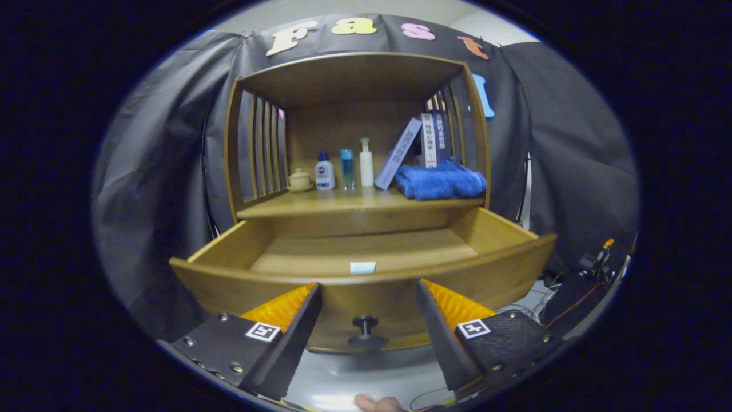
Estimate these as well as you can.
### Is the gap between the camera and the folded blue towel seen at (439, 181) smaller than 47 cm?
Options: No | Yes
Yes

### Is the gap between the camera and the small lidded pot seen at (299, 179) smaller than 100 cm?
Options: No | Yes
Yes

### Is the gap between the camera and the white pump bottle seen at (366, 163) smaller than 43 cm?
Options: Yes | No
No

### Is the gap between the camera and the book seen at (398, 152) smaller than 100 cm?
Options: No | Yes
Yes

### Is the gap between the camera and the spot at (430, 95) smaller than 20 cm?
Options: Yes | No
No

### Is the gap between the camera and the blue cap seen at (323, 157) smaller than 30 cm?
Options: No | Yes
No

